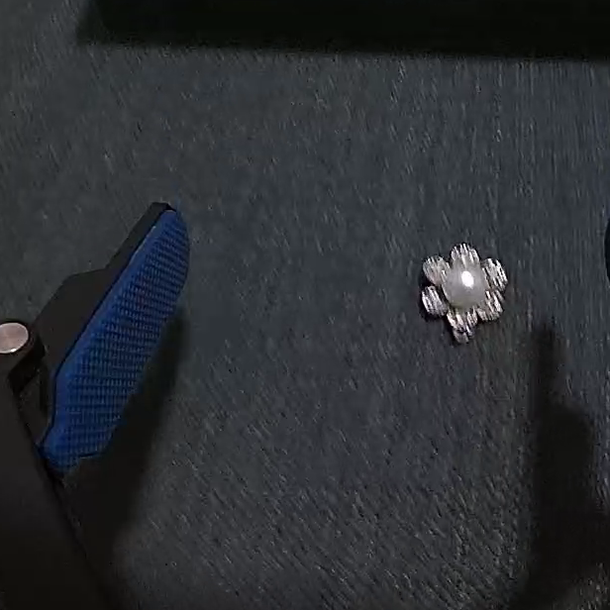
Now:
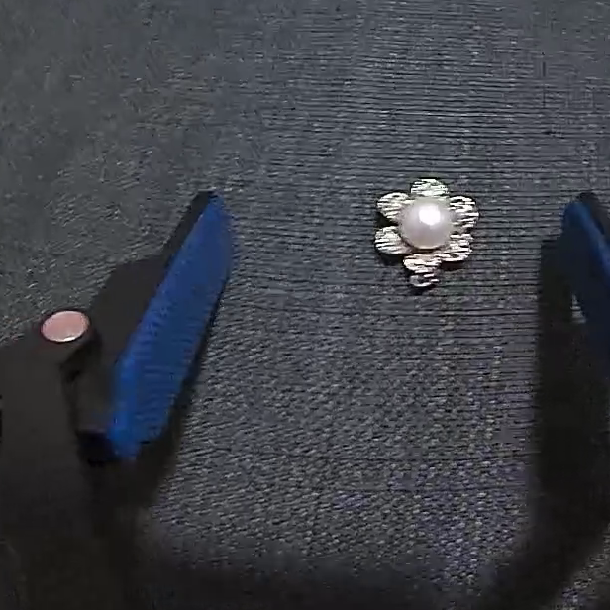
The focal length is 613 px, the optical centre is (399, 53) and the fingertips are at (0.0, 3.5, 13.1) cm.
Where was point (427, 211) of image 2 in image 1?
[464, 274]
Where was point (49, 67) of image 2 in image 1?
[107, 145]
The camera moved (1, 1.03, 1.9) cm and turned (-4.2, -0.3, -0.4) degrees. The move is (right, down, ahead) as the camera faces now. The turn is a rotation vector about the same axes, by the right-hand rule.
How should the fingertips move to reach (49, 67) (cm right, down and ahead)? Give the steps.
Match in image 1: (107, 145)
Lens distortion: too large to triangulate
Depth by eye: about 14.3 cm
Right of the camera: about -9.3 cm
Down from the camera: about 0.4 cm
From the fingertips = (right, down, depth) - fingertips = (-9.3, 0.4, 14.3) - (0.0, 3.5, 13.1) = (-9.3, -3.1, 1.2) cm
Would closing now pinch that exact spot? no
